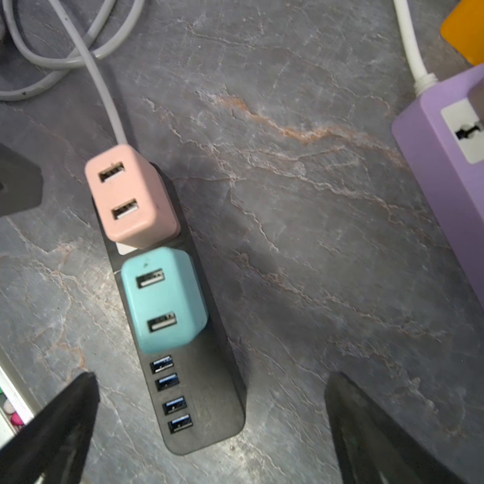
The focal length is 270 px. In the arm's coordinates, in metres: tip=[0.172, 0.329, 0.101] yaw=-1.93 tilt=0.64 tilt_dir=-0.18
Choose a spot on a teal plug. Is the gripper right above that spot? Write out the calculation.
Teal plug: pixel (164, 296)
Spot straight below the gripper: (221, 346)
Error right in the image ≈ -0.020 m
Error up in the image ≈ 0.029 m
Image right, in the arm's axes = (cos(yaw), sin(yaw)) = (cos(-1.93), sin(-1.93)) = (-0.352, -0.936)
Image up, in the arm's axes = (-sin(yaw), cos(yaw)) = (0.936, -0.352)
Move = error right × image right + error up × image up = -0.020 × (-0.352, -0.936) + 0.029 × (0.936, -0.352) = (0.034, 0.009) m
New position = tip + move = (0.172, 0.329) + (0.034, 0.009) = (0.206, 0.338) m
Length of the move = √(0.034² + 0.009²) = 0.035 m
Lined up (within 0.02 m)? 0.035 ≥ 0.02, so no
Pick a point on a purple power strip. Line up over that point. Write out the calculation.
Purple power strip: pixel (457, 184)
Spot straight below the gripper: (221, 346)
Error right in the image ≈ 0.133 m
Error up in the image ≈ 0.084 m
Image right, in the arm's axes = (cos(yaw), sin(yaw)) = (cos(-1.93), sin(-1.93)) = (-0.352, -0.936)
Image up, in the arm's axes = (-sin(yaw), cos(yaw)) = (0.936, -0.352)
Move = error right × image right + error up × image up = 0.133 × (-0.352, -0.936) + 0.084 × (0.936, -0.352) = (0.032, -0.154) m
New position = tip + move = (0.172, 0.329) + (0.032, -0.154) = (0.204, 0.175) m
Length of the move = √(0.032² + (-0.154)²) = 0.157 m
Lined up already (within 0.02 m)? 0.157 ≥ 0.02, so no
